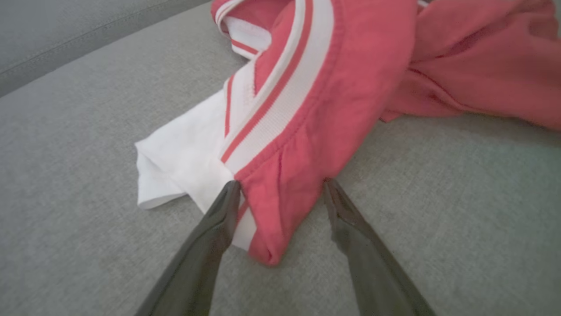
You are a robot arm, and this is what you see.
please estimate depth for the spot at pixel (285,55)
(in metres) 0.10
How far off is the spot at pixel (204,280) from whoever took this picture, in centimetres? 6
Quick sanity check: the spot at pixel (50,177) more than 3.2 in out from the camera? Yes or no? Yes
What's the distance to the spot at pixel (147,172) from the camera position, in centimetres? 11
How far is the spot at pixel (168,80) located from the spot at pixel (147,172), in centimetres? 9
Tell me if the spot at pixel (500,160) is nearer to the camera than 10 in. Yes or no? Yes
